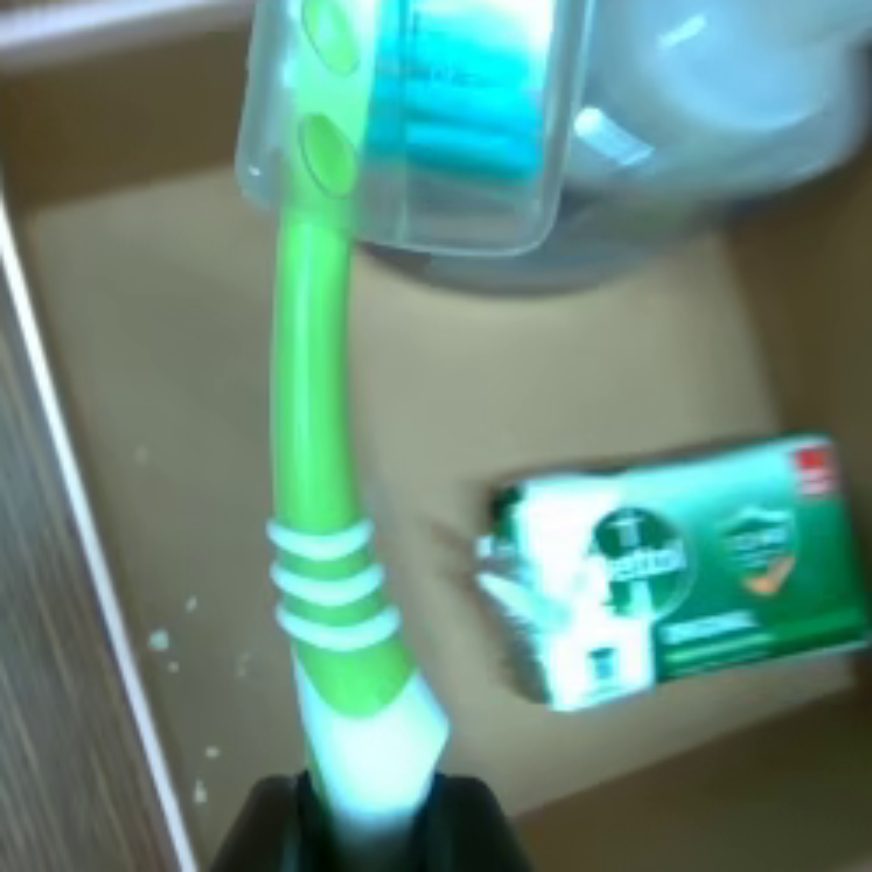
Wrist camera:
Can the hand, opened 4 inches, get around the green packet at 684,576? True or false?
True
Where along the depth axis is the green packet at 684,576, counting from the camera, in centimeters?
28 centimeters
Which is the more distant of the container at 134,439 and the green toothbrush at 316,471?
The container
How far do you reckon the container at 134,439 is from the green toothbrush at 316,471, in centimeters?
20 centimeters
